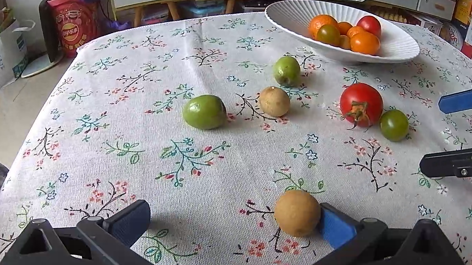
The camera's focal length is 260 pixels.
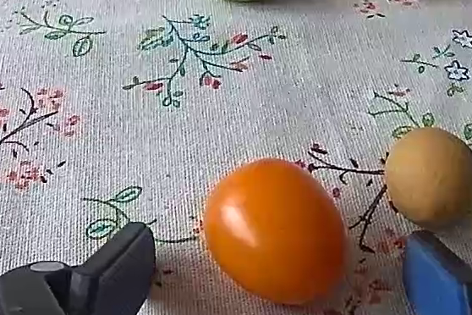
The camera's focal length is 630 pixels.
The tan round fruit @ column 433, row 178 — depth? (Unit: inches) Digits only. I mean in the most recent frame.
6.1
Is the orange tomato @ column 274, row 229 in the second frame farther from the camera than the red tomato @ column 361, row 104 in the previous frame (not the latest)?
no
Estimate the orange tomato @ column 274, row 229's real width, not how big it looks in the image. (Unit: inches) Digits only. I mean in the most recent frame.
1.2
